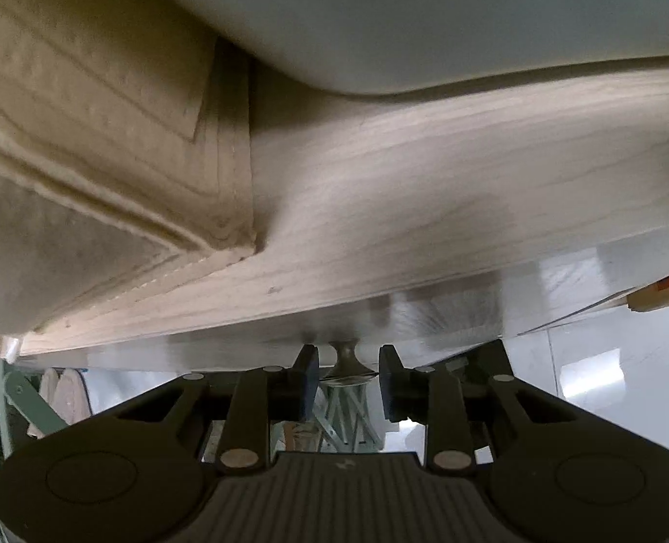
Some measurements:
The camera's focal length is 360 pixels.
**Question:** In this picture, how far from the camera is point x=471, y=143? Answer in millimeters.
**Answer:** Depth: 65 mm.

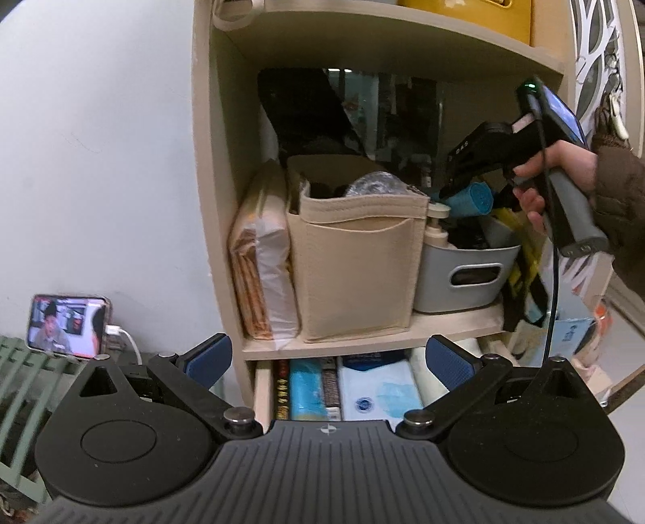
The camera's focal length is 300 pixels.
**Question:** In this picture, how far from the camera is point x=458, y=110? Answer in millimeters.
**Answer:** Depth: 495 mm.

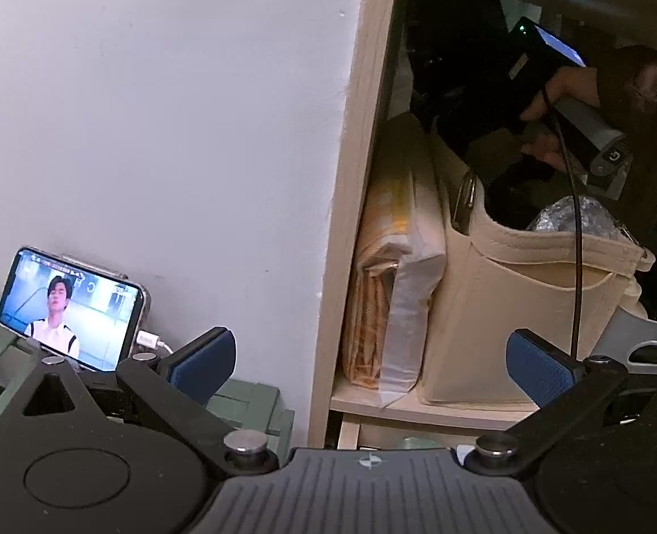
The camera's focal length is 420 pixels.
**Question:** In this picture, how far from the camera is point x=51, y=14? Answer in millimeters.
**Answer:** Depth: 217 mm.

